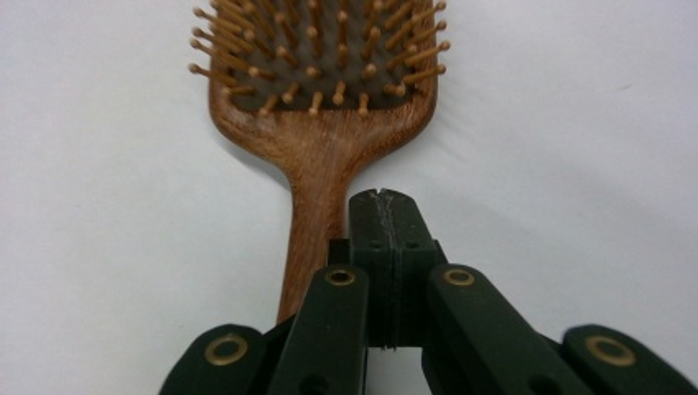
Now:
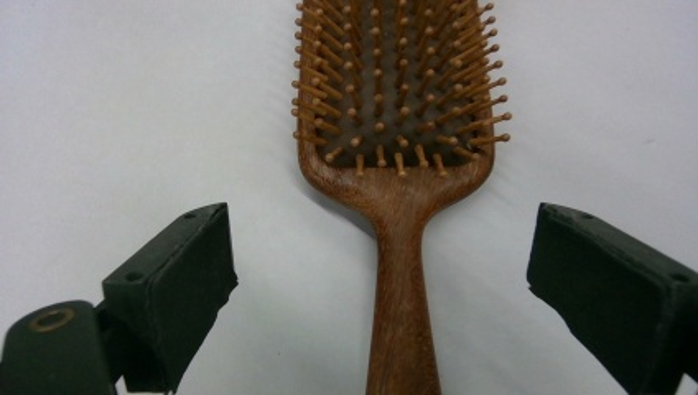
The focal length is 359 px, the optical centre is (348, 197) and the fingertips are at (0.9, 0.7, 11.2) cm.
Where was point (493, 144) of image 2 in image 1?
[431, 80]
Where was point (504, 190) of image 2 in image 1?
[454, 142]
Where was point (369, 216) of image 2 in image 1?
[283, 167]
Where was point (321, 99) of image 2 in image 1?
[235, 33]
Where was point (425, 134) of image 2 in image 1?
[349, 68]
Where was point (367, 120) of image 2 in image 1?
[282, 54]
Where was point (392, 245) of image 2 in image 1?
[307, 199]
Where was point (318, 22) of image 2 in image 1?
out of view
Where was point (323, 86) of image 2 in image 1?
[237, 19]
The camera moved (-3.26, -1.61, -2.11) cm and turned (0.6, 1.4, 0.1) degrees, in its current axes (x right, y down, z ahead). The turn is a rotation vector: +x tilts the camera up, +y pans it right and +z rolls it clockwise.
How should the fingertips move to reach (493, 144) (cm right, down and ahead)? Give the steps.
Match in image 1: (431, 80)
Lens distortion: small
Corrected for the turn = (431, 80) rotated by (-0.6, -1.4, -0.1) degrees = (421, 85)
Shift in x = 421 - 493 = -72 px
Pixels from centre = 421 - 348 = 73 px
Depth = (focal length * move right - pixels from centre * move ahead) / shift = (359 * (-3.26) - 73 * (-2.11)) / (-72) = (-1170.34 - (-154.03)) / (-72) = -1016.31 / (-72) = 14.1 cm
Right of the camera = (x - centre x) * depth / focal length = (493 - 348) * 14.1 / 359 = 5.7 cm
Down from the camera = (y - centre y) * depth / focal length = (144 - 197) * 14.1 / 359 = -2.1 cm
From the fingertips = (right, down, depth) - fingertips = (5.7, -2.1, 14.1) - (0.9, 0.7, 11.2) = (4.8, -2.8, 2.9) cm
Between the fingers? no
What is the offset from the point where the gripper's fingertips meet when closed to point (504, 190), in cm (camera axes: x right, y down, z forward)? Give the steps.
Match in image 1: (454, 142)
Lens distortion: small
Corrected for the turn = (454, 142) rotated by (-0.6, -1.4, -0.1) degrees = (444, 146)
Shift in x = 444 - 504 = -60 px
Pixels from centre = 444 - 348 = 96 px
Depth = (focal length * move right - pixels from centre * move ahead) / shift = (359 * (-3.26) - 96 * (-2.11)) / (-60) = (-1170.34 - (-202.56)) / (-60) = -967.78 / (-60) = 16.1 cm
Right of the camera = (x - centre x) * depth / focal length = (504 - 348) * 16.1 / 359 = 7.0 cm
Down from the camera = (y - centre y) * depth / focal length = (190 - 197) * 16.1 / 359 = -0.3 cm
From the fingertips = (right, down, depth) - fingertips = (7.0, -0.3, 16.1) - (0.9, 0.7, 11.2) = (6.1, -1.0, 4.9) cm
Between the fingers? no
